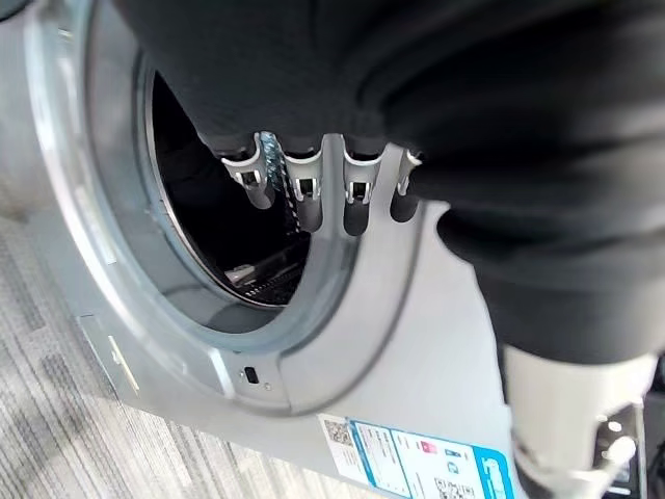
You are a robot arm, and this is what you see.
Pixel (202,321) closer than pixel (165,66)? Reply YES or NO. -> NO
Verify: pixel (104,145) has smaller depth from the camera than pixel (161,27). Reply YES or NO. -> NO
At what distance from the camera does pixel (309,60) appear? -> approximately 6 cm
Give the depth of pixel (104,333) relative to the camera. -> approximately 42 cm
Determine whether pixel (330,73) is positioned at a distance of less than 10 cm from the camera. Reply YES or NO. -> YES
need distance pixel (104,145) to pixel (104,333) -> approximately 24 cm
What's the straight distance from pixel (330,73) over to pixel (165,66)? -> approximately 4 cm
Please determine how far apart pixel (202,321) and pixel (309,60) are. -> approximately 32 cm
